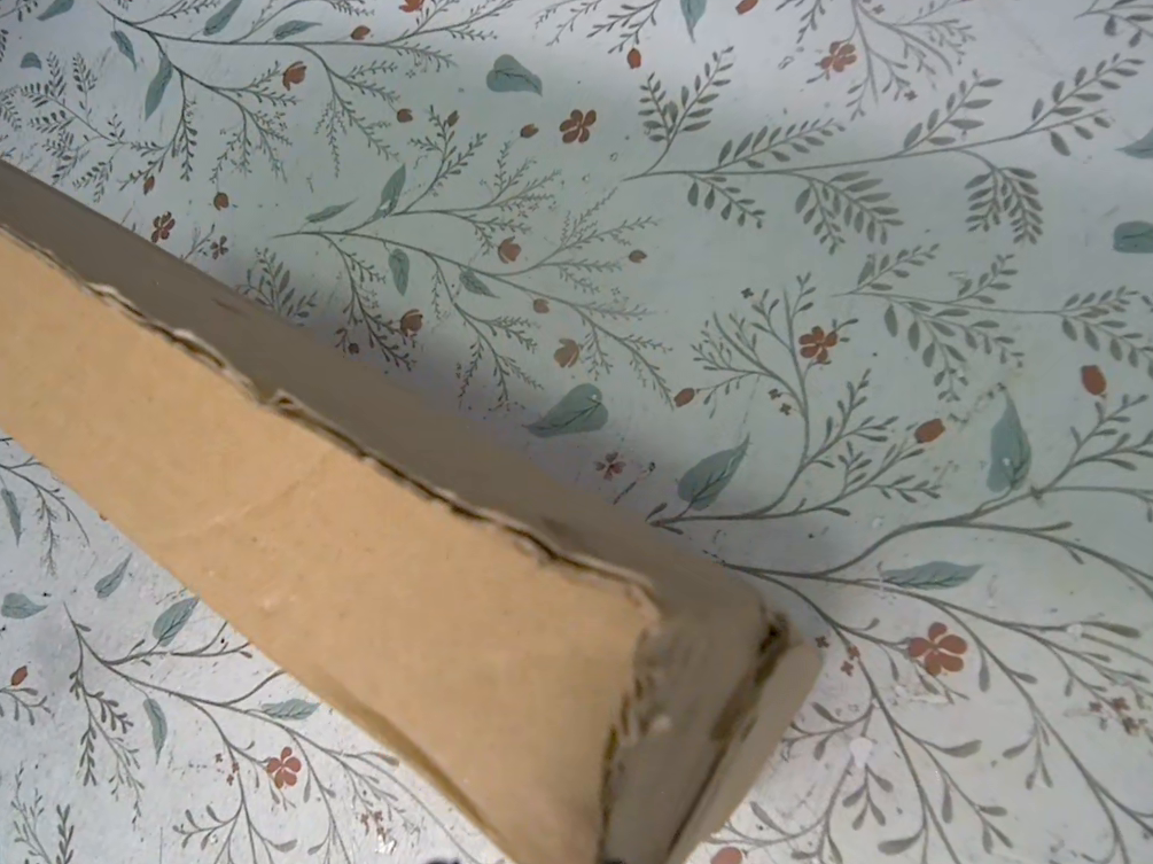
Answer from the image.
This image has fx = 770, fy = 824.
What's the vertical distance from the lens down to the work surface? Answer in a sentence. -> It's 28 cm up.
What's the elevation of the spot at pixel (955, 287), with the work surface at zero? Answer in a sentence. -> It's 0 cm up.
